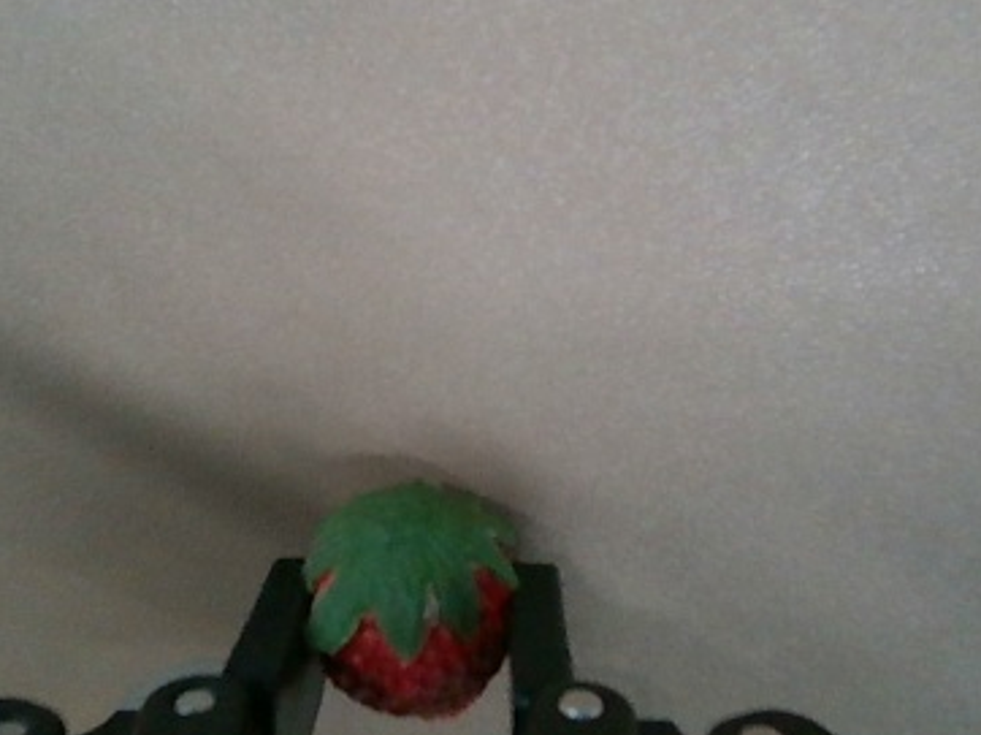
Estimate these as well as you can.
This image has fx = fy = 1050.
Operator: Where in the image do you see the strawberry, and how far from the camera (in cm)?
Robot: (413,598), 13.7 cm
